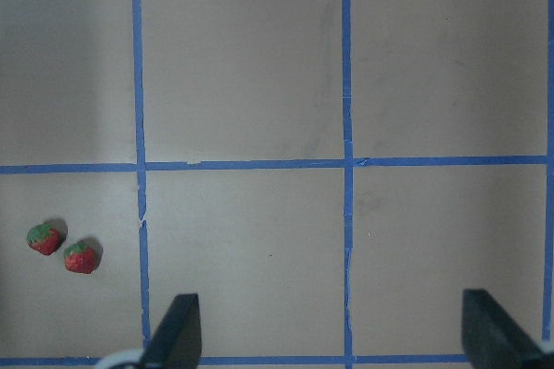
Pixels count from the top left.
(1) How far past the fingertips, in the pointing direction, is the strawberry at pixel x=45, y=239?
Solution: The strawberry at pixel x=45, y=239 is 0.314 metres ahead.
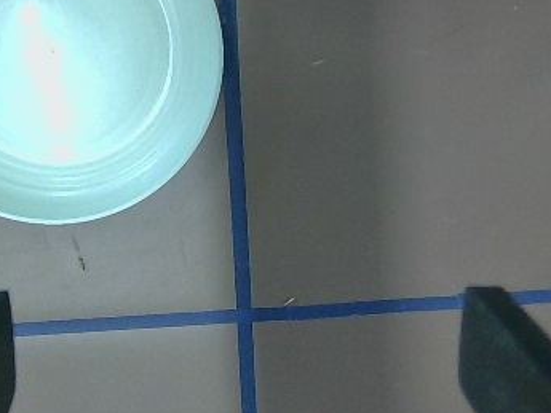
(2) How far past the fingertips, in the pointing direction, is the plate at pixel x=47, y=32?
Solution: The plate at pixel x=47, y=32 is 0.277 metres ahead.
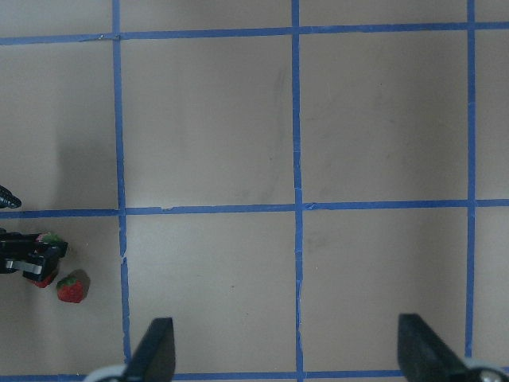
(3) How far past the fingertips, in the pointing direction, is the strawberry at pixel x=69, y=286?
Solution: The strawberry at pixel x=69, y=286 is 0.316 metres ahead.
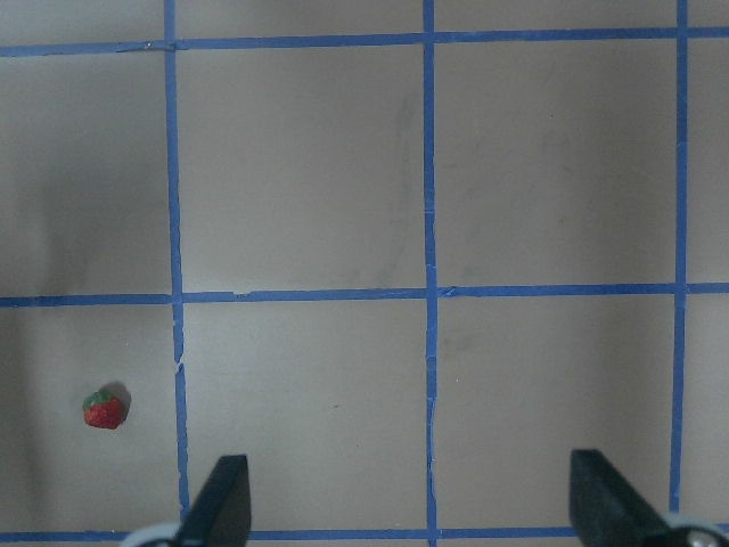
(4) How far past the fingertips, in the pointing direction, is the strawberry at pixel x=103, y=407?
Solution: The strawberry at pixel x=103, y=407 is 0.314 metres ahead.
